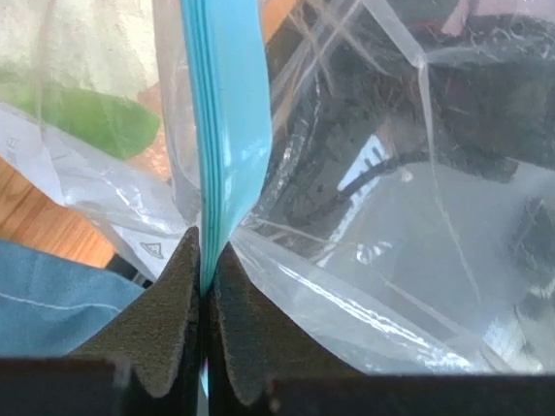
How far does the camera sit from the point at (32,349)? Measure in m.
0.243
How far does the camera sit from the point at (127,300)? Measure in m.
0.280
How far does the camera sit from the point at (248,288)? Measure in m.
0.108
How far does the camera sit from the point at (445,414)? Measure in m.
0.034
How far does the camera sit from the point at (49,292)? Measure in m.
0.256
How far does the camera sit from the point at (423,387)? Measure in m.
0.035
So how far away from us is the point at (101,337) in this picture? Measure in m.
0.084
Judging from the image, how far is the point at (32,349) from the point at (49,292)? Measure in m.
0.025
